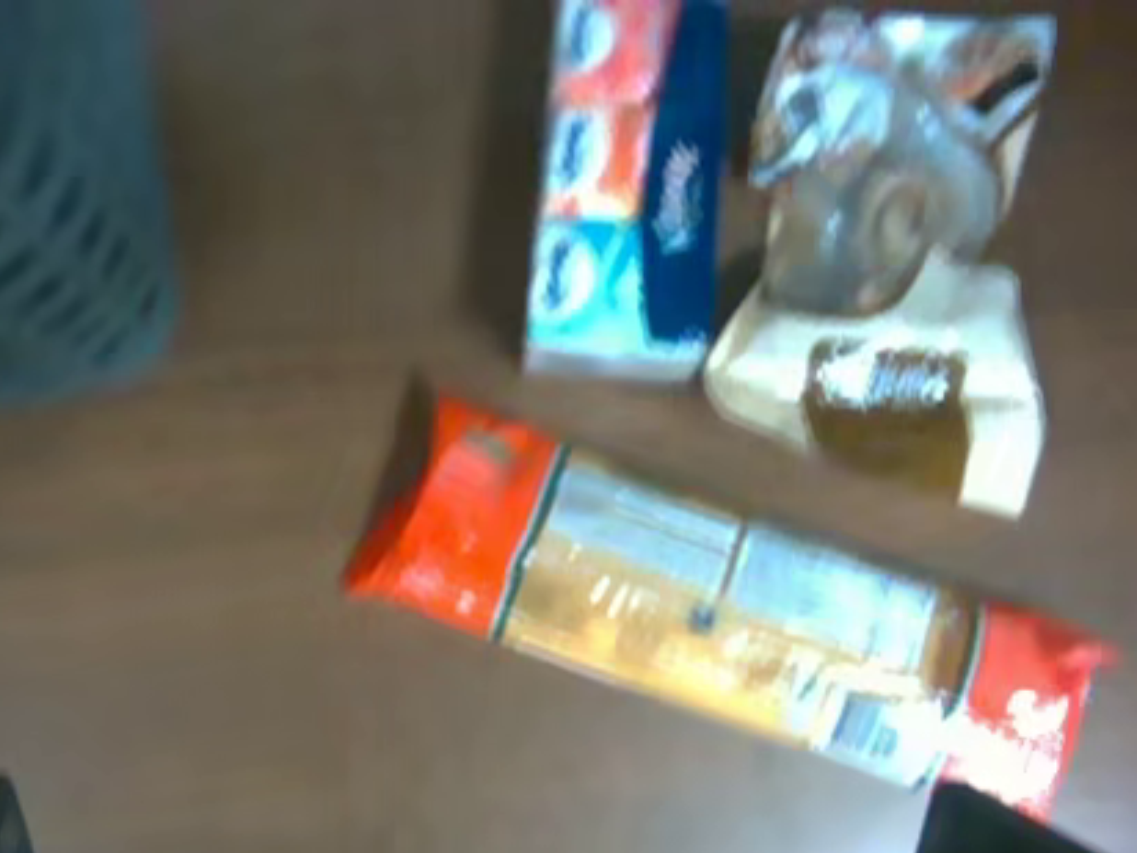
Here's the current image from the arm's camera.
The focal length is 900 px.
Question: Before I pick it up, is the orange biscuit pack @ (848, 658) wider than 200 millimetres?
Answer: no

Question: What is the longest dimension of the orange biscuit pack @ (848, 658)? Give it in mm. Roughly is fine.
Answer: 281

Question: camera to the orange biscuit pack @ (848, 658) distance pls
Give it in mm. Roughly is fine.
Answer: 352

